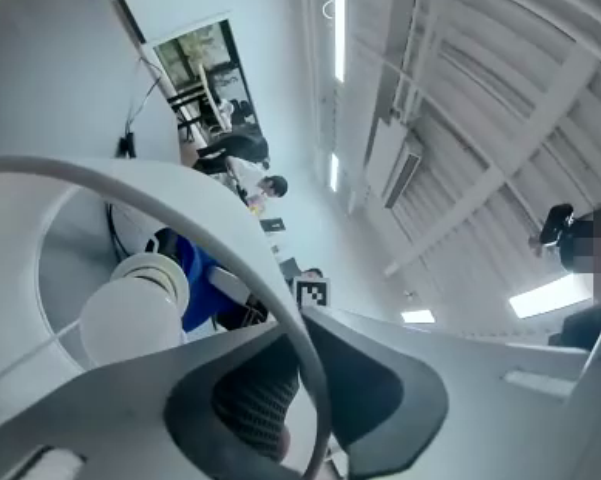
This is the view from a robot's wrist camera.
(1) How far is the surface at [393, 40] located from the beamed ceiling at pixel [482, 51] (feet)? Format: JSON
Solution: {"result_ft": 3.1}
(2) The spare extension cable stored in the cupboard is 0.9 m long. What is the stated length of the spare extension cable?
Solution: The spare extension cable is stated to be 0.9 m long.
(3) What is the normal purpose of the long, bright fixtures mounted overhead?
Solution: Lighting the room
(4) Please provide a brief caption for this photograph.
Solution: Tilted gripper view of a bright workspace
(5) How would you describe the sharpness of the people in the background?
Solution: Somewhat soft and lacking fine detail
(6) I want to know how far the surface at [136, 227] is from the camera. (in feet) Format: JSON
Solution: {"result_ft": 1.2}
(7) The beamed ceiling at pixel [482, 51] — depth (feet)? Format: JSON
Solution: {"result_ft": 4.1}
